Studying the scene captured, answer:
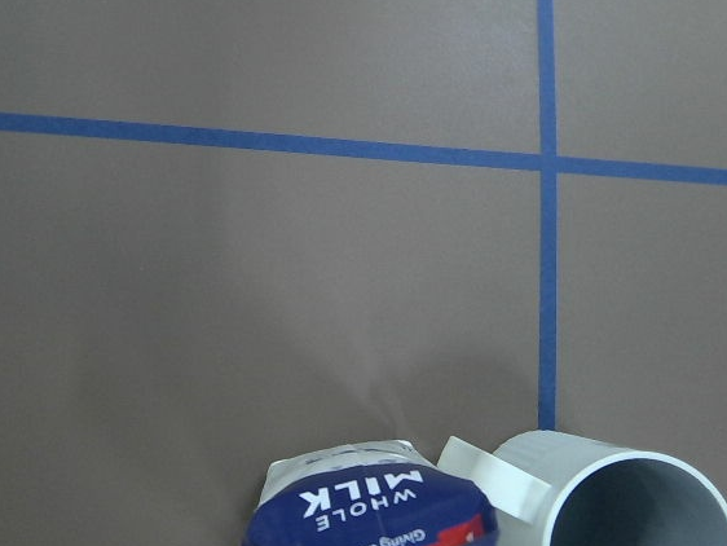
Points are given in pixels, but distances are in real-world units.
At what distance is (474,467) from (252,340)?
0.128 meters

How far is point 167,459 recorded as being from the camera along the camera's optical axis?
302 millimetres

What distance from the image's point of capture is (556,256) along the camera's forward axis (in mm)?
345

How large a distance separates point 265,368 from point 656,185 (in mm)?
249

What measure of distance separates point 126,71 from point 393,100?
148mm

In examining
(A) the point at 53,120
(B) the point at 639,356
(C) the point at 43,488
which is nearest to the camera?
(C) the point at 43,488

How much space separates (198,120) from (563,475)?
0.251m

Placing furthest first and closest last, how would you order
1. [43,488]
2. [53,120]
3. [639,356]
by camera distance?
[639,356], [53,120], [43,488]

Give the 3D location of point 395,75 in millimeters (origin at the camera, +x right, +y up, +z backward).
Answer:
(18, 113, -346)

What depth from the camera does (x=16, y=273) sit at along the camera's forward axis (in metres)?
0.304

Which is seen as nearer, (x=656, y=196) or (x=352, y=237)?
(x=352, y=237)

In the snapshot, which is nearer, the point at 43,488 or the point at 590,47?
the point at 43,488

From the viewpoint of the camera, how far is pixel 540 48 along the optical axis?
1.184 feet

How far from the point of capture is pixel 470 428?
32.5 cm

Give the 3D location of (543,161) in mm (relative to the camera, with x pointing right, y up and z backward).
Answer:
(104, 65, -352)

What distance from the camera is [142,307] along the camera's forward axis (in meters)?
0.311

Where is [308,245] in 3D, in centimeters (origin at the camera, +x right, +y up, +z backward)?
(-3.0, 1.5, -32.7)

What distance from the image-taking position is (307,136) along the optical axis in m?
0.335

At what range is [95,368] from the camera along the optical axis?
0.994 ft

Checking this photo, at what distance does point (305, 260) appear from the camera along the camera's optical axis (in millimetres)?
326

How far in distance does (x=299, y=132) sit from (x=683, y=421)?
0.885 feet

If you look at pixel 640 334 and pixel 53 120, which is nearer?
pixel 53 120

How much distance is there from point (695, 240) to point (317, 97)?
23.5 centimetres
